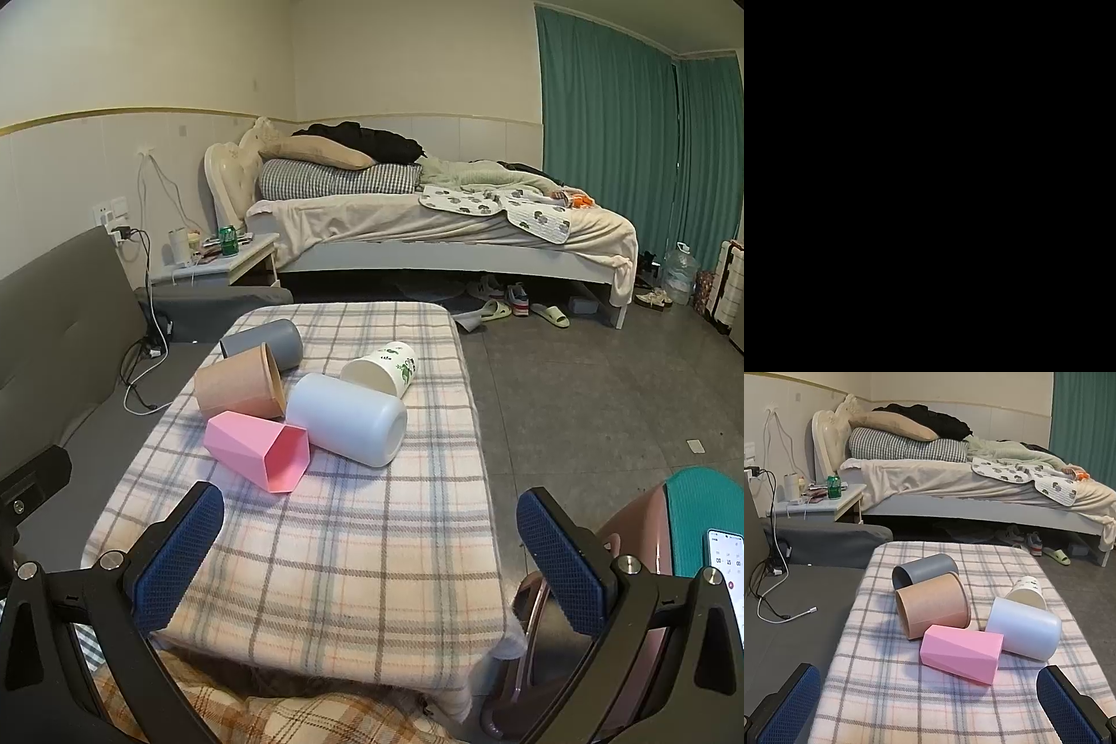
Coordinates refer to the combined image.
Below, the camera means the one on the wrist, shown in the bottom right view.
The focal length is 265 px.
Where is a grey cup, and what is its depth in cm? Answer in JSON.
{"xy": [925, 571], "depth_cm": 43.1}
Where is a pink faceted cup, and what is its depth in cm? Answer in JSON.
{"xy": [961, 653], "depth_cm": 30.0}
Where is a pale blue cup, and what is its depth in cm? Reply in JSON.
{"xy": [1023, 627], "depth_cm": 33.1}
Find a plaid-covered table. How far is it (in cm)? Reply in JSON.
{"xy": [937, 727], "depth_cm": 26.9}
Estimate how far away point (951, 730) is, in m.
0.27
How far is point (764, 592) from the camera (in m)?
0.80
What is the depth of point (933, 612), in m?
0.35
